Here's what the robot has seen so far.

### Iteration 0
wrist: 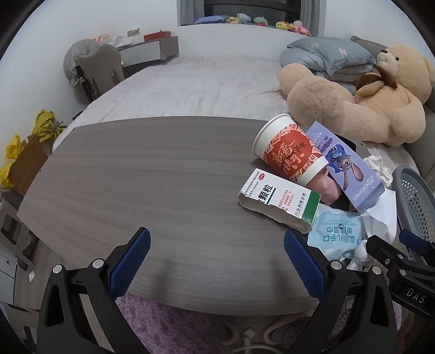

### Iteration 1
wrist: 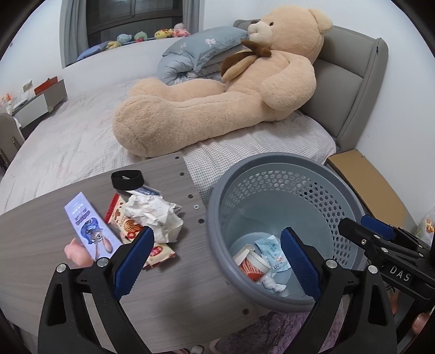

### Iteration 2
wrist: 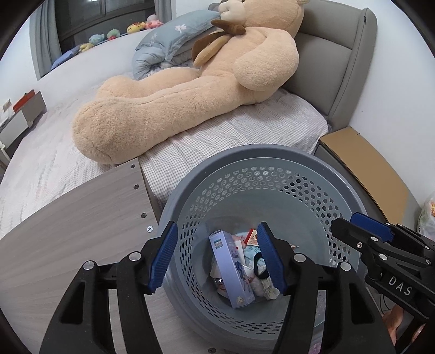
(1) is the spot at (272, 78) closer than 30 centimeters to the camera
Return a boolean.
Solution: False
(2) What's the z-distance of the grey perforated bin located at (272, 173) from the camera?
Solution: 26.3 centimeters
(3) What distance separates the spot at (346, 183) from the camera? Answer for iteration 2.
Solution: 18.7 centimeters
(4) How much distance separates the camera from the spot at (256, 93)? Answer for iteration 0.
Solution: 64.7 centimeters
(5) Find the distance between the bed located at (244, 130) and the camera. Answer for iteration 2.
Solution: 49.1 centimeters
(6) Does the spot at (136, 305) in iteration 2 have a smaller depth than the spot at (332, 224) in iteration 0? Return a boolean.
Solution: True
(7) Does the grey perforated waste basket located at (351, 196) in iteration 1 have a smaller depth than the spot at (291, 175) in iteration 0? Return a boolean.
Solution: False
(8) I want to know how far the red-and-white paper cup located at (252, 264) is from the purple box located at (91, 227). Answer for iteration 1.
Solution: 31.6 centimeters
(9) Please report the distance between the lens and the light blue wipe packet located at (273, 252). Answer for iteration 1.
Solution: 38.9 centimeters
